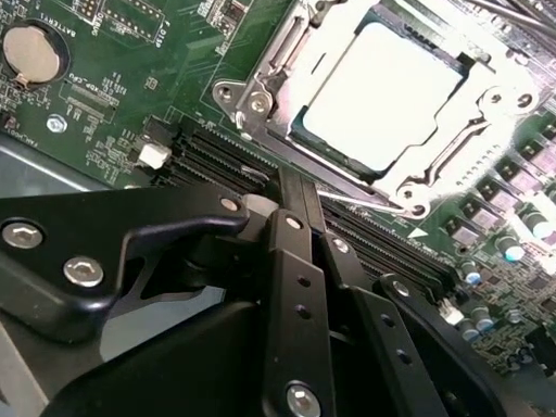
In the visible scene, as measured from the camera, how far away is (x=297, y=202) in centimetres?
13.7

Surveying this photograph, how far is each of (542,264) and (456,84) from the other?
10.2cm

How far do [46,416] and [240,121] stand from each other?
4.96 inches

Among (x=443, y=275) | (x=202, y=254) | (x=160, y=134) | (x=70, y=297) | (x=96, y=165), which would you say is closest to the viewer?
(x=70, y=297)

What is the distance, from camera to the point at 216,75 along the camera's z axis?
0.520 ft

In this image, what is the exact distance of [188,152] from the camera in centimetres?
16.9

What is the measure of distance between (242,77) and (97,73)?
0.179 feet

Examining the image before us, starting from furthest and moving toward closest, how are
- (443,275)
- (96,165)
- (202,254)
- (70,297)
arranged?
(443,275) > (96,165) > (202,254) > (70,297)

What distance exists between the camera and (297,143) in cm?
16.6

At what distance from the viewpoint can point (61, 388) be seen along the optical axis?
0.061 m

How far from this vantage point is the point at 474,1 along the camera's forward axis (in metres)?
0.142

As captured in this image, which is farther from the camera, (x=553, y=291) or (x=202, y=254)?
(x=553, y=291)

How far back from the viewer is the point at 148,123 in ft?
0.518

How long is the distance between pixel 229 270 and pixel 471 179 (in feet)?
0.383

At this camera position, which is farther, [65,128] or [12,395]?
[65,128]

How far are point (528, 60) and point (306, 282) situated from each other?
4.52 inches

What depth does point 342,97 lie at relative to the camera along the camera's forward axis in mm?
153

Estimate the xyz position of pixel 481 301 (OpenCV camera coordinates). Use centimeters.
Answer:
(9.9, 4.5, 21.3)

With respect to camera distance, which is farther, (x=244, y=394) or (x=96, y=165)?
(x=96, y=165)

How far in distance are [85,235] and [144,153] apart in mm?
82

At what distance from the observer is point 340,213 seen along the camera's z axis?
7.28 inches

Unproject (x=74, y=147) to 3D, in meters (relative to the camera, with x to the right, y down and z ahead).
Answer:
(-0.084, -0.025, 0.174)

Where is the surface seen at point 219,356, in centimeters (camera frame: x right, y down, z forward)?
(-1.0, 2.5, 7.2)
